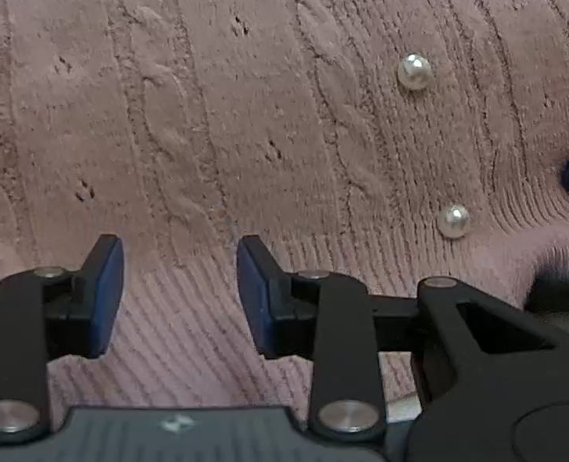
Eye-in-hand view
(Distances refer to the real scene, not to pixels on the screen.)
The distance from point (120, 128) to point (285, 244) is 0.07 m.
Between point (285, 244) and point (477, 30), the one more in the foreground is point (285, 244).
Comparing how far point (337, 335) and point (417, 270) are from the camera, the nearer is point (337, 335).
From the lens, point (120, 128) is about 0.19 m away.
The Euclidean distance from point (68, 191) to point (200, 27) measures 0.08 m.
